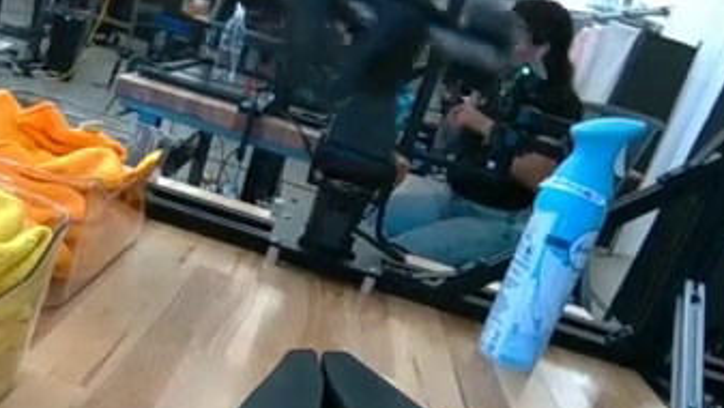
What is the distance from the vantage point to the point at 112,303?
1.736 feet

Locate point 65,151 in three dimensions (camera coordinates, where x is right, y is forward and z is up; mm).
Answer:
(-238, 538, 43)

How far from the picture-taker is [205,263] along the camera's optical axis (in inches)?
26.77

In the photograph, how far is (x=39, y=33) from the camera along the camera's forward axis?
14.050 ft

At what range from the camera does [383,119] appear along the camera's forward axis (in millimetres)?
718

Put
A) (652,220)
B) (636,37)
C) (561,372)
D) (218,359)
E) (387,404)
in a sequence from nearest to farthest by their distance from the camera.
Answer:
(387,404), (218,359), (561,372), (652,220), (636,37)

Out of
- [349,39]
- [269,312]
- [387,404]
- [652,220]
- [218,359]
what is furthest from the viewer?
[652,220]

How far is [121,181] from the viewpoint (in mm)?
554

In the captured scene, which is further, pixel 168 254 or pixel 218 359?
pixel 168 254

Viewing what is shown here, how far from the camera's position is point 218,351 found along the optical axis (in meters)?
0.515

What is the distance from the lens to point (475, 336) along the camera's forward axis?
2.423 ft

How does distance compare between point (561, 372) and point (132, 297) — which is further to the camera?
point (561, 372)

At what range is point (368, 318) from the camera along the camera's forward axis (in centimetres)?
68.5

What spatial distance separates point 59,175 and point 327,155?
0.296 m

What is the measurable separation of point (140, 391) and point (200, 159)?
1.893 metres

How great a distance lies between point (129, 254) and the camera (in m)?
0.640

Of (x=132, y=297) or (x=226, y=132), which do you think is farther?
(x=226, y=132)

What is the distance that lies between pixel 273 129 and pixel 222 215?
3.527 ft

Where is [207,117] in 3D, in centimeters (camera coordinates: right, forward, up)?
(-41.8, 186.1, 23.3)

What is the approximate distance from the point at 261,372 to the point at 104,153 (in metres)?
0.217

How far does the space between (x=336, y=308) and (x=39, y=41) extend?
14.077ft

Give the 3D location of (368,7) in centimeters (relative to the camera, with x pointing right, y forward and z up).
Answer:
(0.2, 43.8, 11.8)

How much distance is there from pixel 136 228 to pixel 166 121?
135.7 cm
